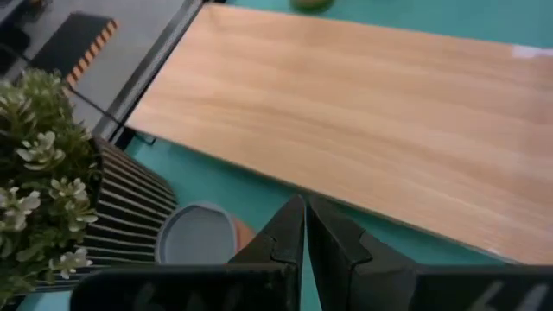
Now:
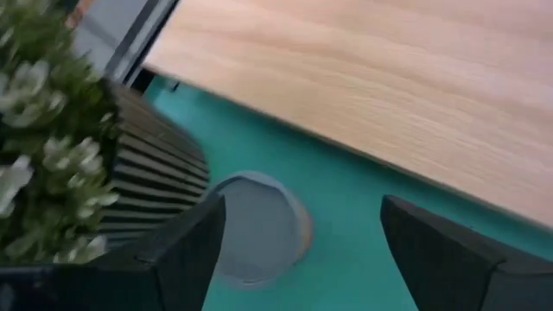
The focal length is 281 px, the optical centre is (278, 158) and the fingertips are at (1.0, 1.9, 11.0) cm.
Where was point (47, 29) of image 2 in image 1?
[56, 108]
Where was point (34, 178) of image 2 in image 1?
[41, 205]
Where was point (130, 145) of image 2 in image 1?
[110, 185]
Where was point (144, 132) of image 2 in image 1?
[121, 176]
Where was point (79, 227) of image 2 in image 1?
[69, 240]
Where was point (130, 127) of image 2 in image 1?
[109, 172]
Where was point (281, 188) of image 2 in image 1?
[223, 211]
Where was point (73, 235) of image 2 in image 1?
[64, 245]
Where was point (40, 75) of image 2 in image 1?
[50, 138]
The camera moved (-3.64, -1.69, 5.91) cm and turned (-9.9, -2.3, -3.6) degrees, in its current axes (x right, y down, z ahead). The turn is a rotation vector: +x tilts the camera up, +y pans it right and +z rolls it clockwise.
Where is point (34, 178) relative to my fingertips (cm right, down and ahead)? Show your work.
Same point in image 1: (41, 205)
Lens distortion: small
Without the rotation = (41, 205) rotated by (9.9, 2.3, 3.6) degrees = (61, 141)
Shift in y = 141 − 178 = -37 px
Pixels from centre = 141 − 158 = -17 px
Depth = (focal length × move down − pixels from centre × move ahead) / shift = (281 × (-1.69) − (-17) × 5.91) / (-37) = (-474.89 − (-100.47)) / (-37) = -374.42 / (-37) = 10.1 cm
Right of the camera = (x − centre x) × depth / focal length = (34 − 278) × 10.1 / 281 = -8.8 cm
Down from the camera = (y − centre y) × depth / focal length = (178 − 158) × 10.1 / 281 = 0.7 cm
Offset = (right, down, depth) − fingertips = (-8.8, 0.7, 10.1) − (1.0, 1.9, 11.0) = (-9.8, -1.2, -0.9) cm
Is that point where the fingertips would close? no
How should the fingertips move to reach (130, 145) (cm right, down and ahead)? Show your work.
Same point in image 1: (110, 185)
Lens distortion: small
Without the rotation = (110, 185) rotated by (9.9, 2.3, 3.6) degrees = (125, 126)
Shift in y = 126 − 145 = -19 px
Pixels from centre = 126 − 158 = -32 px
Depth = (focal length × move down − pixels from centre × move ahead) / shift = (281 × (-1.69) − (-32) × 5.91) / (-19) = (-474.89 − (-189.12)) / (-19) = -285.77 / (-19) = 15.0 cm
Right of the camera = (x − centre x) × depth / focal length = (130 − 278) × 15.0 / 281 = -7.9 cm
Down from the camera = (y − centre y) × depth / focal length = (145 − 158) × 15.0 / 281 = -0.7 cm
Offset = (right, down, depth) − fingertips = (-7.9, -0.7, 15.0) − (1.0, 1.9, 11.0) = (-8.9, -2.6, 4.0) cm
Is that point where the fingertips would close? no
